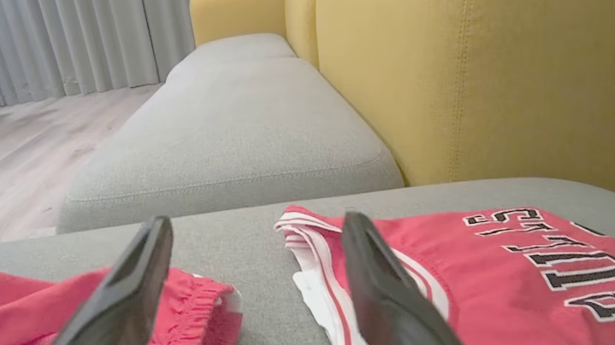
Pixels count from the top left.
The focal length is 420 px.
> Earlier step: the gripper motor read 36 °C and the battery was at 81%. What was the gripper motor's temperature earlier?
The gripper motor read 36 °C.
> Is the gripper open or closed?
Open.
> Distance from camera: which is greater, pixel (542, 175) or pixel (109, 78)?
I think pixel (109, 78).
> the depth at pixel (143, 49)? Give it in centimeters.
The depth is 350.9 cm.
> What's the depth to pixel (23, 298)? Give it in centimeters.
23.3 cm.
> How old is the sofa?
The photo can't show how old the sofa is.
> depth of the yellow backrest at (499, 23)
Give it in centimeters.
Around 52.3 cm.
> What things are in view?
Sofa, red clothing, curtain, floor, gripper fingers.
